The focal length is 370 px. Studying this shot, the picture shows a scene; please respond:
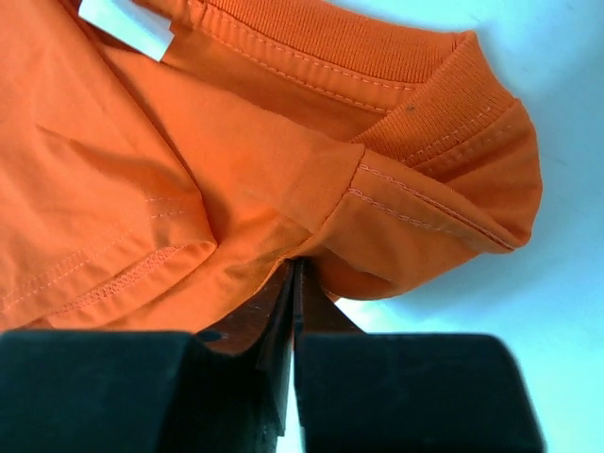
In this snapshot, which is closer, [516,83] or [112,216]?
[516,83]

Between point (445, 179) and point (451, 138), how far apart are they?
0.044 feet

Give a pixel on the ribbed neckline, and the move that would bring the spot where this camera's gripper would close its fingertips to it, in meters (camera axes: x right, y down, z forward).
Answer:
(377,42), offset (0.027, -0.076, -0.033)

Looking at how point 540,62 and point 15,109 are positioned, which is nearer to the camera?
point 540,62

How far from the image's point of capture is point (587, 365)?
0.424 feet

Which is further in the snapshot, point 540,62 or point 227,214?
point 227,214

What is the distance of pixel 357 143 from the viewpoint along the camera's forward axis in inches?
4.82

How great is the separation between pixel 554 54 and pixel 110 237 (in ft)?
0.582

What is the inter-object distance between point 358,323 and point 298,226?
0.170 ft

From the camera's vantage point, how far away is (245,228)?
0.482 ft

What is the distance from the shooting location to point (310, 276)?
0.425 feet

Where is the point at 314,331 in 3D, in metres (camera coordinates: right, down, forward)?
(0.001, 0.023, 0.081)

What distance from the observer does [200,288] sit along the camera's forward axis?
161 millimetres

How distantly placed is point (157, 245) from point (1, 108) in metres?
0.103

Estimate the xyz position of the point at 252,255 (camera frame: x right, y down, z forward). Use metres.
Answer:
(-0.022, 0.012, 0.144)

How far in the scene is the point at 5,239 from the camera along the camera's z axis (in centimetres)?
18.8

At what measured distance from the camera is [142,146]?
14.9 centimetres

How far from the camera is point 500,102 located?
0.109m
